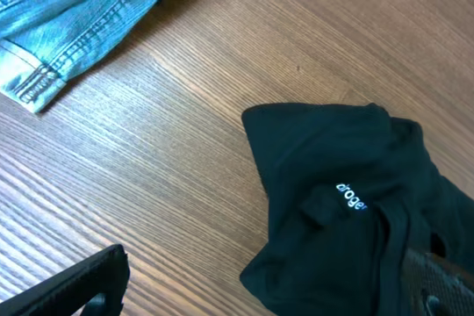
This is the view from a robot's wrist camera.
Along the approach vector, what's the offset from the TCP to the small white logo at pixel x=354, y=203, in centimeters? 11.8 centimeters
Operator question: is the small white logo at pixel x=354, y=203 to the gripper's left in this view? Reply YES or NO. NO
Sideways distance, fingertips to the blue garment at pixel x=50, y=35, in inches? 6.3 inches to the left
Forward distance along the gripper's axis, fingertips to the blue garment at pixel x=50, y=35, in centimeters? 15.5 centimeters
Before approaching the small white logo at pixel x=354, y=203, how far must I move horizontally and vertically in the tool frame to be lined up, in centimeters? 6.9 centimeters to the right, 6.0 centimeters down
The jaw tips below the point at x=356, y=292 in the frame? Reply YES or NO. NO
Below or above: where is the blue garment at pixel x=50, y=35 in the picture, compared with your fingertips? above
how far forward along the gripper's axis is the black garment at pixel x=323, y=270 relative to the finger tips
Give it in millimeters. 91 millimeters
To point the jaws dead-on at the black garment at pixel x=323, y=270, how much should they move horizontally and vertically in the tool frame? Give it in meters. 0.044 meters to the right, 0.105 meters down
